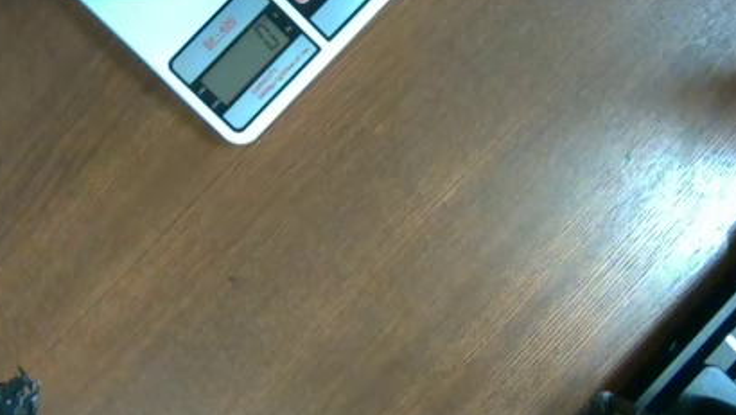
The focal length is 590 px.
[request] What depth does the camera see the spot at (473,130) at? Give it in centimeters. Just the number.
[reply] 35.5
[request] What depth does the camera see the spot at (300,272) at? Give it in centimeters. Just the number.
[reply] 34.1
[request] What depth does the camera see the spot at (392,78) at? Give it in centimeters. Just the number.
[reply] 35.1
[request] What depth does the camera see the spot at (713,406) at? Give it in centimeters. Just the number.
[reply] 33.1
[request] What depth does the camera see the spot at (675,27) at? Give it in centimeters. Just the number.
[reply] 37.1
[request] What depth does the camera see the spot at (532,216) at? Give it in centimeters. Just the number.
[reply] 35.7
